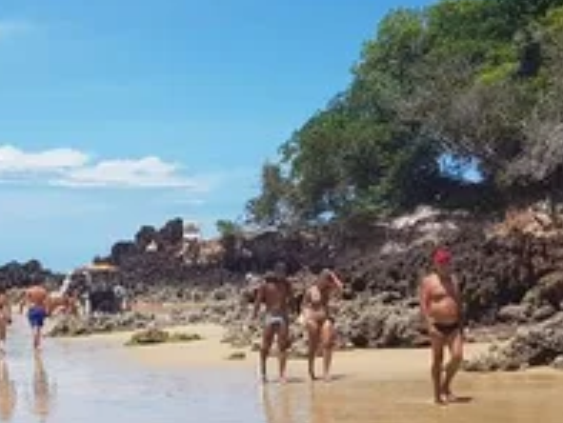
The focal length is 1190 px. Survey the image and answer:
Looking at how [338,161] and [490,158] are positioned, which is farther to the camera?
[338,161]

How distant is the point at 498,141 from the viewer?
3727cm

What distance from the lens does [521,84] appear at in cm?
3670

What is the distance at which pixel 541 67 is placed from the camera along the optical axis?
36.0 metres

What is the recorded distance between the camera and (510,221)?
108 feet

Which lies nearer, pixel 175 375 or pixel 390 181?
pixel 175 375

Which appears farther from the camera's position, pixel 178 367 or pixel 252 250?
pixel 252 250

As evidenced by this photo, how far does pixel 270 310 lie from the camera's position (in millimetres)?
15898

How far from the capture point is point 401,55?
50877 mm

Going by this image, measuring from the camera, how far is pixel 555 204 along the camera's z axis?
106 feet

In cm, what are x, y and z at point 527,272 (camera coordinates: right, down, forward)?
(423, 106, 2053)

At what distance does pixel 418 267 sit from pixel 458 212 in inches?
684

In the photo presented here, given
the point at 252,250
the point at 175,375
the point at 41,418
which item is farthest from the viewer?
the point at 252,250

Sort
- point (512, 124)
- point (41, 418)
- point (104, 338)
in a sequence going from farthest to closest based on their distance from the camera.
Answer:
point (512, 124) > point (104, 338) > point (41, 418)

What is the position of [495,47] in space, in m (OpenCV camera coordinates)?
(7.81, -5.99, 43.45)

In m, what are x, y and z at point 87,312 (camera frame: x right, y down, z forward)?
(-6.31, 3.30, 38.63)

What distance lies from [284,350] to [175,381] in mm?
1729

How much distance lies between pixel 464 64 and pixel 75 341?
19906 mm

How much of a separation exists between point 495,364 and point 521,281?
208 inches

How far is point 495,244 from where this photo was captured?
70.6ft

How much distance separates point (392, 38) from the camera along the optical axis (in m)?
51.5

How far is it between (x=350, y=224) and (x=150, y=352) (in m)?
23.7

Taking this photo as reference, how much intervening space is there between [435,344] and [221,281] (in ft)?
137
